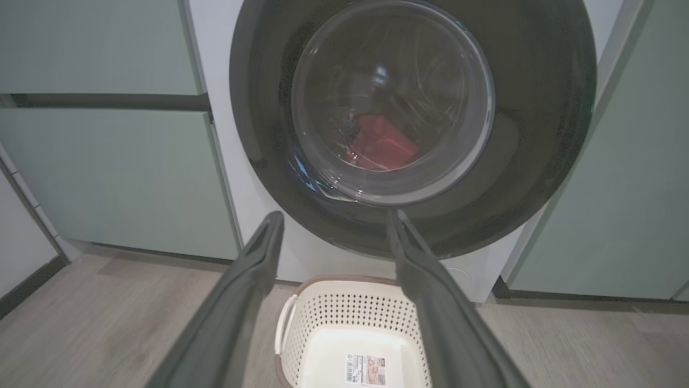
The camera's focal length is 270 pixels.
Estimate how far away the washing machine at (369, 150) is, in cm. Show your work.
Physical size ≈ 54.8 cm
Endpoints: (219, 150), (578, 150)
Size in pixels = 578 − 219 = 359 px
Distance from the camera = focal length × physical size / size in pixels = 270 × 54.8 / 359 = 41.2 cm
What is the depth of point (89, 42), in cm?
41.8
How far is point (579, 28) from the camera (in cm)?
24.4
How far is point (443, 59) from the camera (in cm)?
38.3
